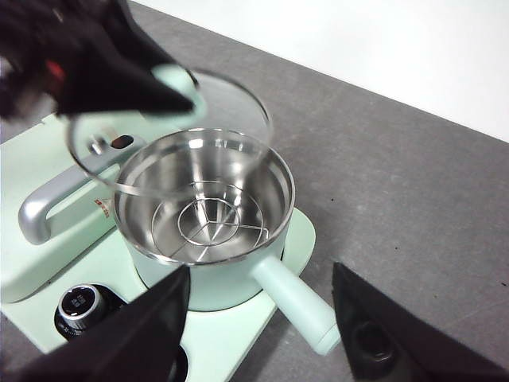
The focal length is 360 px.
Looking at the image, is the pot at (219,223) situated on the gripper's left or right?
left
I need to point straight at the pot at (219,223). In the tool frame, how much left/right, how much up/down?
left by 4.3 centimeters / down by 9.4 centimeters
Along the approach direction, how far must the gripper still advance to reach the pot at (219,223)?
22.8 centimeters
